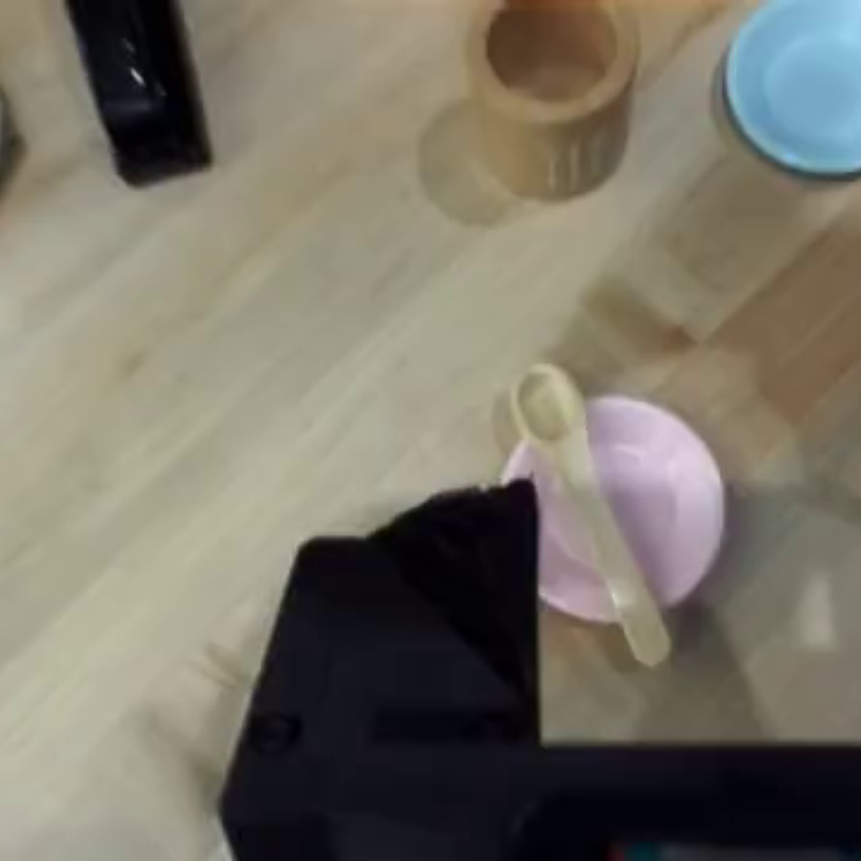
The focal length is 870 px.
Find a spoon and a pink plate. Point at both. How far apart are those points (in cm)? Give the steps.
Spoon: pixel (544, 395), depth ≈ 31.1 cm
Pink plate: pixel (656, 467), depth ≈ 31.3 cm
Difference in the image plane ≈ 4.8 cm
Depth difference = 31.3 - 31.1 = 0.2 cm
Distance = √(difference in the image plane² + depth difference²) = √(4.8² + 0.2²) = 4.8 cm
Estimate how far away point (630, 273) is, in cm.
33.6
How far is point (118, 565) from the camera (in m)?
0.31
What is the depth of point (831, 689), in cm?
30.2
